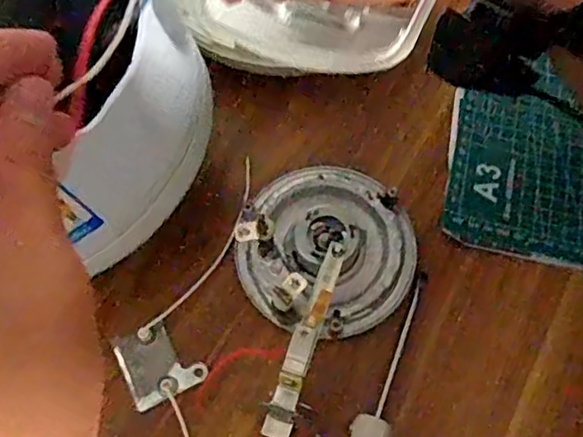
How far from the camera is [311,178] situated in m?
0.38

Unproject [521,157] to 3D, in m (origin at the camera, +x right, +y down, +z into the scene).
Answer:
(0.156, -0.042, 0.395)

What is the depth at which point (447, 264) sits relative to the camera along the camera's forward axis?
38.8 cm

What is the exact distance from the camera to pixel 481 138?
40.0cm

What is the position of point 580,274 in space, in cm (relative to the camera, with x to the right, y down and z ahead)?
(18.3, 3.5, 36.9)

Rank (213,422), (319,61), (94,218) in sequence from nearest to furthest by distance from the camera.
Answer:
(319,61) → (94,218) → (213,422)

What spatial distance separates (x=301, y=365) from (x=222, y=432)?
7.7cm

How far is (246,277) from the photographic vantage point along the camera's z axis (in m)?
0.36

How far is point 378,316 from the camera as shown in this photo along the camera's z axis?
351 mm

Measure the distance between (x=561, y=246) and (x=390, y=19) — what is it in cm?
22.1

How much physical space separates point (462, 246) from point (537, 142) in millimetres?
85

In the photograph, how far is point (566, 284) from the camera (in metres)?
0.37

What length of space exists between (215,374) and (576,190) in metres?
0.26

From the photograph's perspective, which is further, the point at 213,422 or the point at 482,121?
the point at 482,121

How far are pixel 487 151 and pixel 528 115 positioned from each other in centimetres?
3.6

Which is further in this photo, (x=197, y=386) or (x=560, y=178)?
(x=560, y=178)

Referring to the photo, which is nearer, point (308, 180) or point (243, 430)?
point (243, 430)

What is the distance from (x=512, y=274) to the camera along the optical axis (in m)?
0.38

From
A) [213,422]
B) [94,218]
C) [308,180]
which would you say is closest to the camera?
[94,218]

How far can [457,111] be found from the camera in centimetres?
39.8

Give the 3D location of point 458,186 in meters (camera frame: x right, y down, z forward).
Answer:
(0.114, -0.022, 0.399)

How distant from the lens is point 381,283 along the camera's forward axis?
34.8cm

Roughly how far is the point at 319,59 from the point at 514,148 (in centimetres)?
20.3
